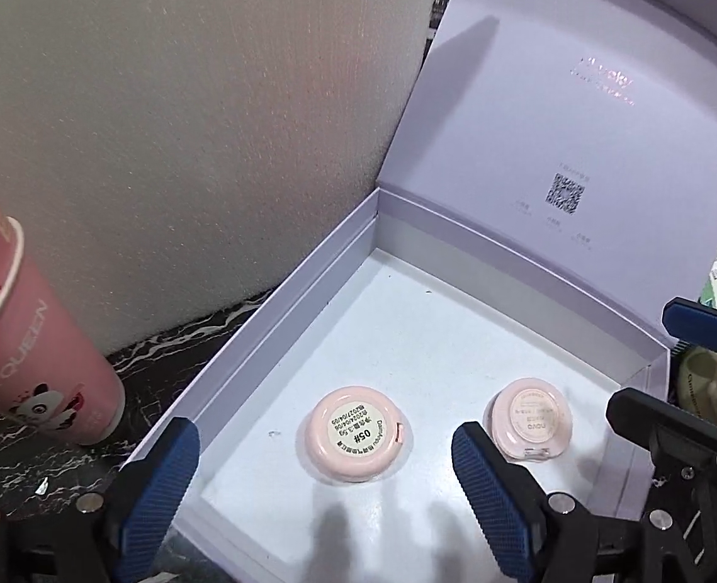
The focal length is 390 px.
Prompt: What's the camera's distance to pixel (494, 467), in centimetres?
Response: 8.7 cm

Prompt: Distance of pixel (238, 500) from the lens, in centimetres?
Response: 17.8 cm

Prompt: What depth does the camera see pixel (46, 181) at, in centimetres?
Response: 13.1 cm

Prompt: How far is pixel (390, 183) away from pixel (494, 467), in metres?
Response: 0.194 m

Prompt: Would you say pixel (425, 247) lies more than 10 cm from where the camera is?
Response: yes

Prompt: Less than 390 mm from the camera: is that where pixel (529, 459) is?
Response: yes

